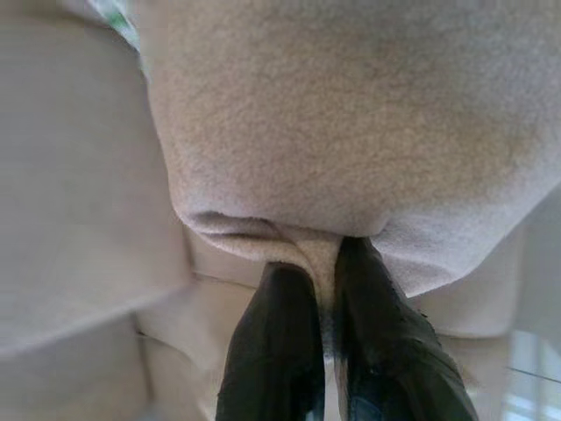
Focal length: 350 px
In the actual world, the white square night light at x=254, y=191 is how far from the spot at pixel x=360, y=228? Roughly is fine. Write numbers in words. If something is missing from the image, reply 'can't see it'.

can't see it

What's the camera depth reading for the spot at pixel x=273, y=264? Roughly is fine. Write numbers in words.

Seventy-two millimetres

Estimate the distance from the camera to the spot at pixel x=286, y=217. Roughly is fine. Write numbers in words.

Seventy-three millimetres

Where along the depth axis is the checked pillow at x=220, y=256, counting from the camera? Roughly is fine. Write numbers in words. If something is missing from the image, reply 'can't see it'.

can't see it

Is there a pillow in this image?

Yes

